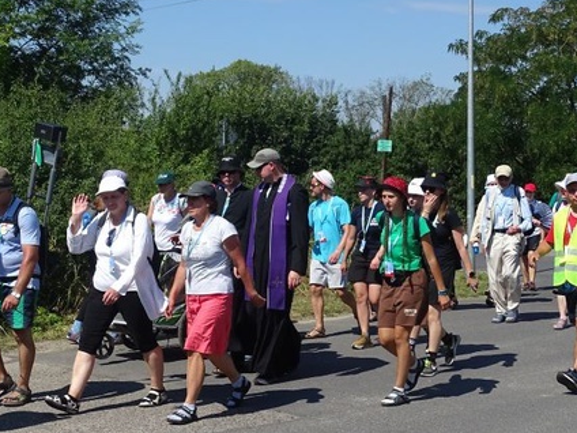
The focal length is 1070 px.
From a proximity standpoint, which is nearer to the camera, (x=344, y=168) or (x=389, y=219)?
(x=389, y=219)

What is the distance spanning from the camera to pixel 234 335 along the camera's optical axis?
938cm

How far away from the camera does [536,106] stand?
36471 millimetres

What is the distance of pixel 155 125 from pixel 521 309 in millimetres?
13745

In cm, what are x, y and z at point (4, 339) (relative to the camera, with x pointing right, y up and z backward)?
(-303, -131, -1144)

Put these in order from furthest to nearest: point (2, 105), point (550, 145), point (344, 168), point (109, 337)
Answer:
point (344, 168)
point (550, 145)
point (2, 105)
point (109, 337)

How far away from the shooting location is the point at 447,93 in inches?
1842

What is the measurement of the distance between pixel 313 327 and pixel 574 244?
426 cm

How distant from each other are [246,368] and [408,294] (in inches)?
77.1

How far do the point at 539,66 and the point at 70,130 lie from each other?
2447cm

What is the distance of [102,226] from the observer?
813 cm

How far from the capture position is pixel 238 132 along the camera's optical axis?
45.0 metres

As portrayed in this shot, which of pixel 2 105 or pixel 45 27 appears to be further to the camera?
pixel 45 27

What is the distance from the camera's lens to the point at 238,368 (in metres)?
9.54

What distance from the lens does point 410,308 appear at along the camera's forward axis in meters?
8.38

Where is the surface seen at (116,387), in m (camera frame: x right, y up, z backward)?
(-1.46, -1.44, -9.09)

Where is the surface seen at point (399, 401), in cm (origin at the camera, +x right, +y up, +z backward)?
(86, -143, -840)

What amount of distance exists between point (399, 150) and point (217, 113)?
1119cm

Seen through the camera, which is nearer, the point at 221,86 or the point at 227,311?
the point at 227,311

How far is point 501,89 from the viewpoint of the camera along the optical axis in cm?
3710

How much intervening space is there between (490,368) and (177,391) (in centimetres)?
307

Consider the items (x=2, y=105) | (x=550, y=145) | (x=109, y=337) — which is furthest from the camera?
(x=550, y=145)

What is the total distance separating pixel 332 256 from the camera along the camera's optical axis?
454 inches
